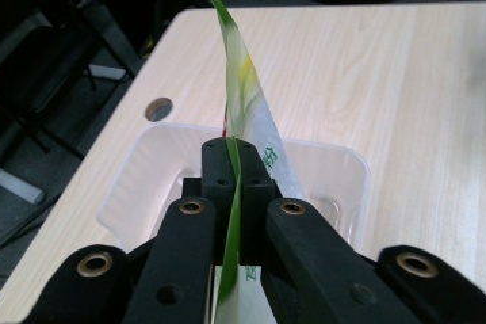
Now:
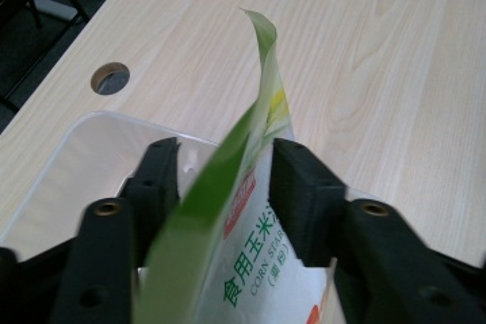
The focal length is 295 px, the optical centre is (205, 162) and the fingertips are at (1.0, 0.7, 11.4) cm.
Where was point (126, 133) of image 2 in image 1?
[175, 140]
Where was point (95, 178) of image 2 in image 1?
[152, 183]
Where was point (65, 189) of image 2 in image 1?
[132, 193]
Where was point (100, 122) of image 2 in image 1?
[157, 132]
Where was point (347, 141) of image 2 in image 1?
[343, 127]
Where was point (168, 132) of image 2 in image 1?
[214, 131]
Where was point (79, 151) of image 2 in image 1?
[141, 160]
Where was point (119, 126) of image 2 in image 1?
[170, 135]
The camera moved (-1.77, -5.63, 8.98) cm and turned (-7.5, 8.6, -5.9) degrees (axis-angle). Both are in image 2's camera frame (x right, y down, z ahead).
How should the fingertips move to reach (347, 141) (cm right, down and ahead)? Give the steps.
Same point in image 1: (343, 127)
Lens distortion: small
With the camera's turn undone = (343, 127) rotated by (7.5, -8.6, 5.9) degrees = (299, 102)
Parallax in x = 299 - 347 = -48 px
Pixels from centre = 299 - 205 = 94 px
Depth = (focal length * move right - pixels from centre * move ahead) / parallax = (295 * (-1.77) - 94 * 8.98) / (-48) = (-522.15 - 844.12) / (-48) = -1366.27 / (-48) = 28.5 cm
Right of the camera = (x - centre x) * depth / focal length = (347 - 205) * 28.5 / 295 = 13.7 cm
Down from the camera = (y - centre y) * depth / focal length = (141 - 162) * 28.5 / 295 = -2.0 cm
From the fingertips = (right, down, depth) - fingertips = (13.7, -2.0, 28.5) - (1.0, 0.7, 11.4) = (12.7, -2.7, 17.1) cm
Between the fingers? no
